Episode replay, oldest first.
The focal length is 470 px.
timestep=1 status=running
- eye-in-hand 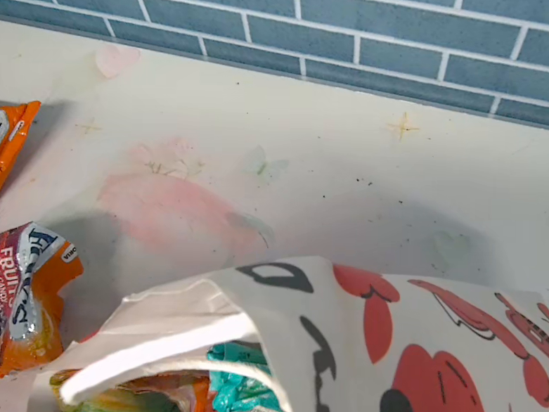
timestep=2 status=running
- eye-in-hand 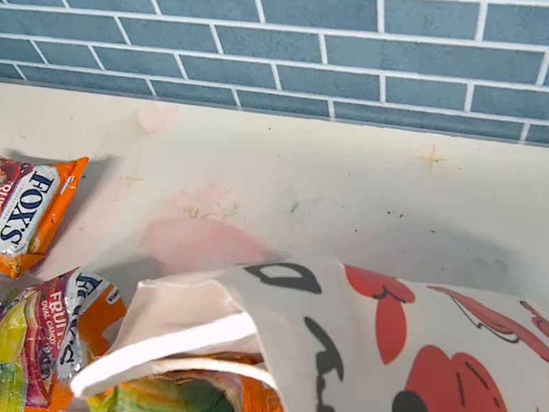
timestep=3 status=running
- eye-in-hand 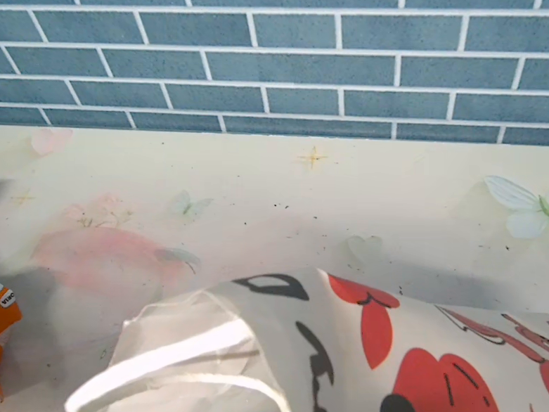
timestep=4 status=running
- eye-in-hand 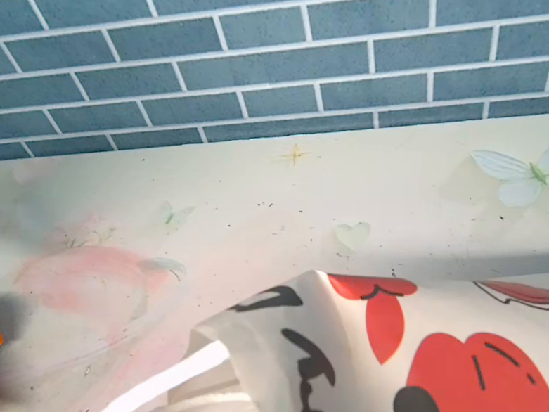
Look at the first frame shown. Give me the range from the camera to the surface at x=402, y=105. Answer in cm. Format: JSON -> {"estimate_cm": 50.5}
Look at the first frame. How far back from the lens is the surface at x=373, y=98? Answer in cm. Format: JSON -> {"estimate_cm": 51.5}
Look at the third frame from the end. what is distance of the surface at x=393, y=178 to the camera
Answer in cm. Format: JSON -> {"estimate_cm": 48.4}
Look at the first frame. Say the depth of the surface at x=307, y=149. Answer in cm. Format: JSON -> {"estimate_cm": 48.9}
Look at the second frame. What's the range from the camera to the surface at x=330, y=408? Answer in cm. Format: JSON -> {"estimate_cm": 8.8}
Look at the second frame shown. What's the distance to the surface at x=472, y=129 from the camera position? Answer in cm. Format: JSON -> {"estimate_cm": 52.1}
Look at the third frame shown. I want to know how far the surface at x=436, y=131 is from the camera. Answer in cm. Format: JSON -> {"estimate_cm": 55.6}
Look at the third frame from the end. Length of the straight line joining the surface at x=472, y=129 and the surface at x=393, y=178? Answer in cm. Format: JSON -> {"estimate_cm": 11.8}
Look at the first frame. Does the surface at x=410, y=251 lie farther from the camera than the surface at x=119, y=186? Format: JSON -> {"estimate": false}
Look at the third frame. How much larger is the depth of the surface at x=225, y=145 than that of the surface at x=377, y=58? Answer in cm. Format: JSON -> {"estimate_cm": 7.9}
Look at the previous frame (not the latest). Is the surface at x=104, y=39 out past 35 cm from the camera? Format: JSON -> {"estimate": true}
